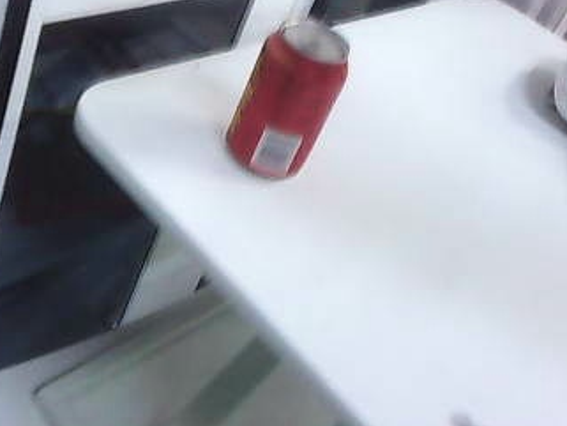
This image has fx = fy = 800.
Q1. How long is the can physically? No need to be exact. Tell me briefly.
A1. Maybe 117 mm.

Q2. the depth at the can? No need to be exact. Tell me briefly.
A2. Looks like 549 mm.

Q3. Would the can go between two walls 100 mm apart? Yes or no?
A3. yes

